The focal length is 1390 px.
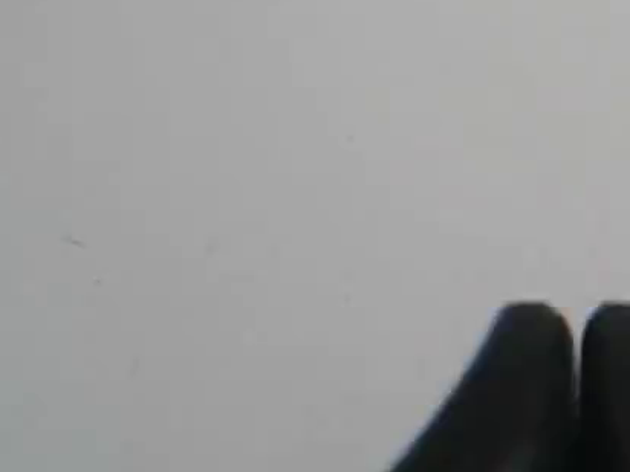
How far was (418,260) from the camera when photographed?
0.420m

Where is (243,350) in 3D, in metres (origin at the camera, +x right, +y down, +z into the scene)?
(-0.019, 0.031, 0.400)

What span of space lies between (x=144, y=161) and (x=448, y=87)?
105mm

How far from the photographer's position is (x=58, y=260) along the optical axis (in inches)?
17.37

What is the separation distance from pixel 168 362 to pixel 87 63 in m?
0.165

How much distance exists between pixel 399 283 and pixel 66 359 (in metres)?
0.092

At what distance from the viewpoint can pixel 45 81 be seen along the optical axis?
0.521 meters

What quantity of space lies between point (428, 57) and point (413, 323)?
0.140 m

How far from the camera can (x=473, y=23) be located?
51.9 centimetres

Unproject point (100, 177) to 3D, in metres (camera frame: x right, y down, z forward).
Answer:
(-0.068, -0.020, 0.471)

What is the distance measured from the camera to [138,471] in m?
0.371

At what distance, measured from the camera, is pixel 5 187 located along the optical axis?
1.554ft

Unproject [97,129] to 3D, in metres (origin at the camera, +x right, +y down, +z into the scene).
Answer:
(-0.073, -0.037, 0.493)

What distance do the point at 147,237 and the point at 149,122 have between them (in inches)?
2.42

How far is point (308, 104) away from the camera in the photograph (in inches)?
19.29

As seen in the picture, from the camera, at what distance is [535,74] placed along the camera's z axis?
0.489 m

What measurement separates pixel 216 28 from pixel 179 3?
2.6 centimetres

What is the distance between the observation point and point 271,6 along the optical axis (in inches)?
21.45
